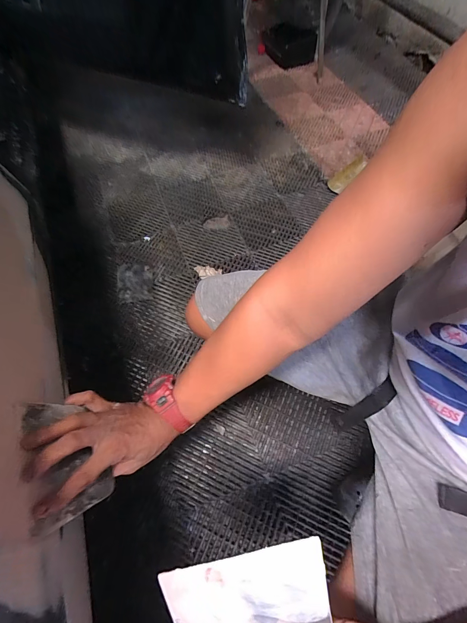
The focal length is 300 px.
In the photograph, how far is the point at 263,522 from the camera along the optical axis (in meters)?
0.638

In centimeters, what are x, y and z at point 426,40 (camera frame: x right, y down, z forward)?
(101.4, -142.3, 156.9)

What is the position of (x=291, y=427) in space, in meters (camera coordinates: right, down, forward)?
(0.141, 0.283, 0.731)

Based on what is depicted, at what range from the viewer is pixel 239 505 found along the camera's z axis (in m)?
0.655

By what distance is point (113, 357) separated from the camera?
2.705 ft

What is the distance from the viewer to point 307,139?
4.068ft

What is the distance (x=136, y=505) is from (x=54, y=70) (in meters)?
1.570

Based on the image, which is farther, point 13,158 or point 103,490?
point 13,158

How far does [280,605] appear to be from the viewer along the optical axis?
0.252 m

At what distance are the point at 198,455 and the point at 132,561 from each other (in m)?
0.230

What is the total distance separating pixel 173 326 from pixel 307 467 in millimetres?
497

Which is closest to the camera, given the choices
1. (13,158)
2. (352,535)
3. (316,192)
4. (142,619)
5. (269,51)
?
(352,535)

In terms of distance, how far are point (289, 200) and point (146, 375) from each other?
77.9cm

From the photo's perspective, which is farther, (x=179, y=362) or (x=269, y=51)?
(x=269, y=51)

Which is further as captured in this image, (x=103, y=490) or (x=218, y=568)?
(x=103, y=490)

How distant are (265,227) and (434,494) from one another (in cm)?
85.5

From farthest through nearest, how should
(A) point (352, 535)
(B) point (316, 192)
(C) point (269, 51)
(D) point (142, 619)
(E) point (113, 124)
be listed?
(C) point (269, 51)
(E) point (113, 124)
(B) point (316, 192)
(D) point (142, 619)
(A) point (352, 535)

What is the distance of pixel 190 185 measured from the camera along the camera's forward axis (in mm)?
1136

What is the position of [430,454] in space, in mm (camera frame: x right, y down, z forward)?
(245, 177, 371)

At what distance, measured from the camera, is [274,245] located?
3.295ft

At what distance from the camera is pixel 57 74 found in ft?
3.975

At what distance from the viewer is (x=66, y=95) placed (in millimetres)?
1329

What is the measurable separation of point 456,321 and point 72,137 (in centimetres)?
139.6
